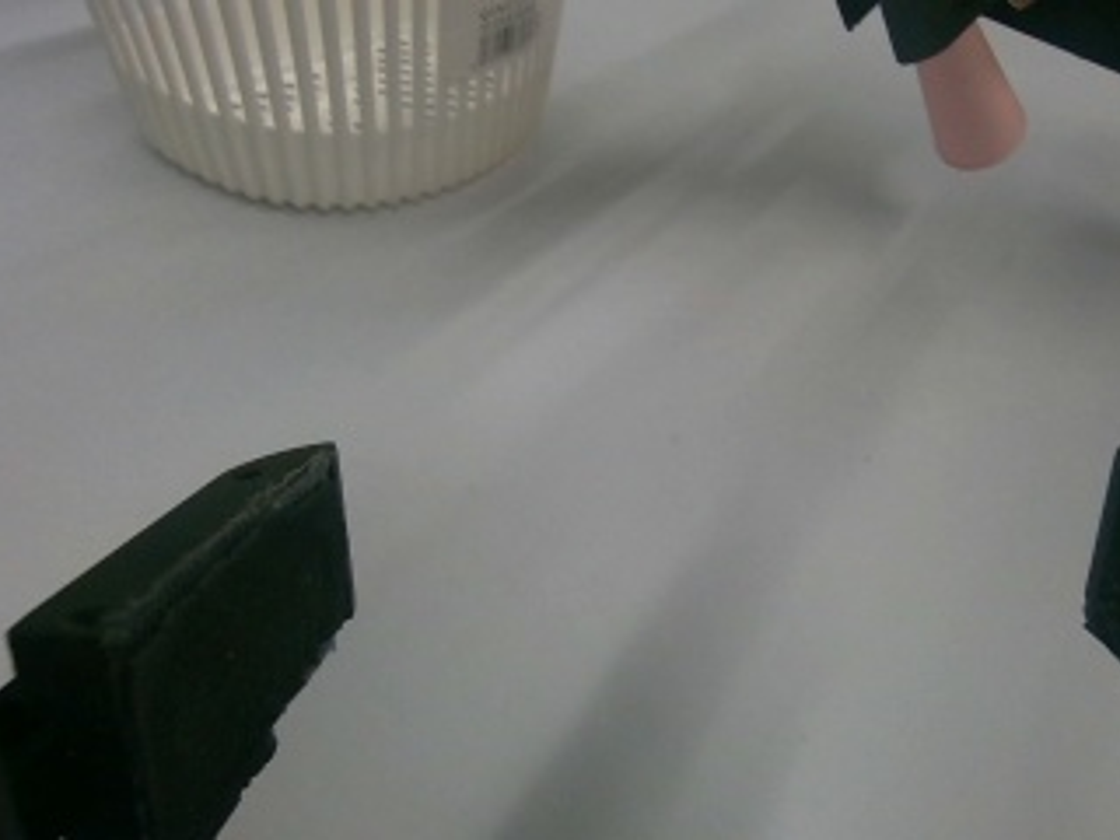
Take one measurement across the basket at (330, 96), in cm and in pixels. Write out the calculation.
Physical size ≈ 13.1 cm
Opposite edges: (131, 105), (544, 105)
Size in the image = 544 − 131 = 413 px
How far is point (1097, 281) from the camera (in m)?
0.325
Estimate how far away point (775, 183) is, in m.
0.321
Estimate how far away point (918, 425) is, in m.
0.246
